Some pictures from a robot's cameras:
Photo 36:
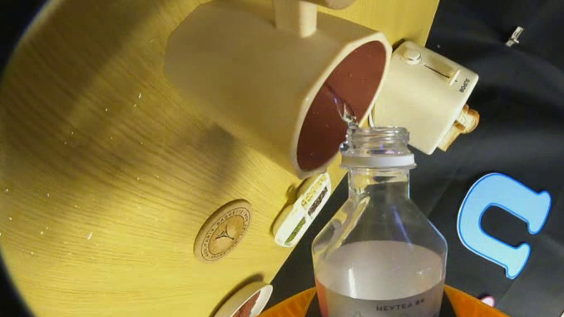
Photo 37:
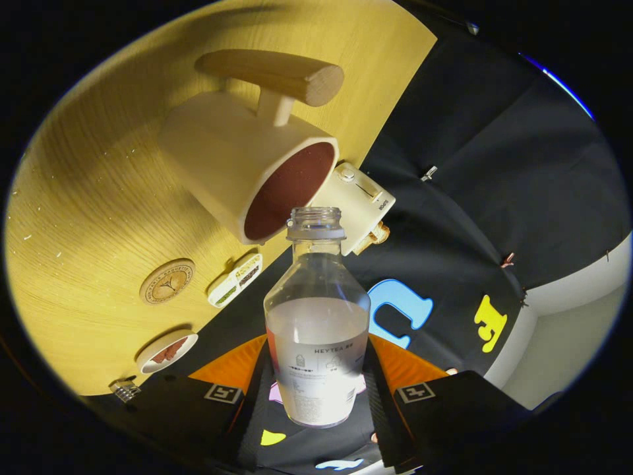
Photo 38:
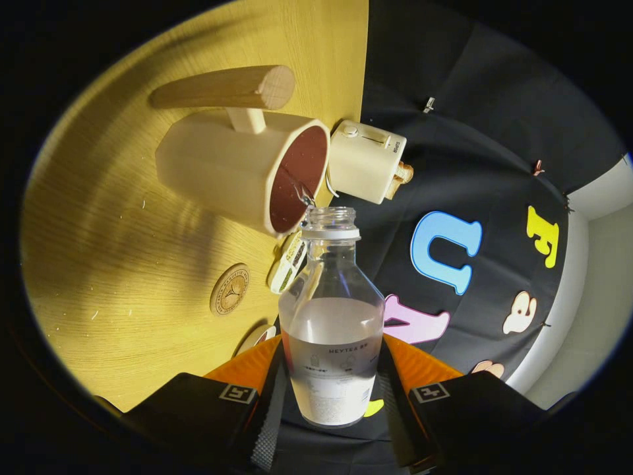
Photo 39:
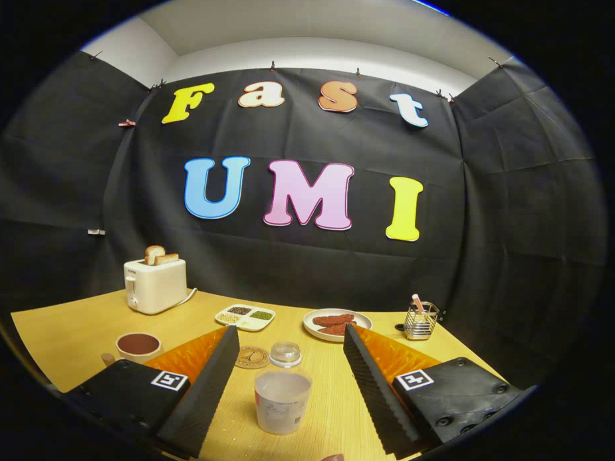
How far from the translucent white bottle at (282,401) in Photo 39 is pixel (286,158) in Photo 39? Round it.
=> About 35 in.
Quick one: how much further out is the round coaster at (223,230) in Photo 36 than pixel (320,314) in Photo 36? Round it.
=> The round coaster at (223,230) in Photo 36 sits 7 in further back.
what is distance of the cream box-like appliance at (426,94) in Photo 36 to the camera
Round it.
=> It's roughly 15 in from the lens.
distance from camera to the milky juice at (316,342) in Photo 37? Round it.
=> Around 4 in.
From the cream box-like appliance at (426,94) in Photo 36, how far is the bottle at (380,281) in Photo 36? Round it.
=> Best guess: 15 in.
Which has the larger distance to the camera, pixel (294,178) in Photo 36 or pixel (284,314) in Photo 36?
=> Pixel (294,178) in Photo 36, it's more distant.
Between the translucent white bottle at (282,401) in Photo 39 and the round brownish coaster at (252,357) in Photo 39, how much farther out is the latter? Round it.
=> Approximately 7 in.
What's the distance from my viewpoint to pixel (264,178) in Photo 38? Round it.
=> Pixel (264,178) in Photo 38 sits about 3 in away.
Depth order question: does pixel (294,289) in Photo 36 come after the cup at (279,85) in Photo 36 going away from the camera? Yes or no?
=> yes
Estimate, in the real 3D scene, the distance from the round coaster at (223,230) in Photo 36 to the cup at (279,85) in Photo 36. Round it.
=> I get 9 in.
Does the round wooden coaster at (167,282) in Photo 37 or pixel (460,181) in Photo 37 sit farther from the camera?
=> Pixel (460,181) in Photo 37 is deeper.
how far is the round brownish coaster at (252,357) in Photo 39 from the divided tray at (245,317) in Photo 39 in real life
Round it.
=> I'd say 7 in.
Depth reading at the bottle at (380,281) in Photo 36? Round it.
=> 3 in, roughly.
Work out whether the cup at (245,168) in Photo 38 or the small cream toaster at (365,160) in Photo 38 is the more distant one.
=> the small cream toaster
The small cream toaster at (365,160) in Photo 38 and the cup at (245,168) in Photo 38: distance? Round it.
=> I get 15 in.
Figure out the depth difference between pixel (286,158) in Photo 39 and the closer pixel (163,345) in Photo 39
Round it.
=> Pixel (286,158) in Photo 39 sits 21 in further back.
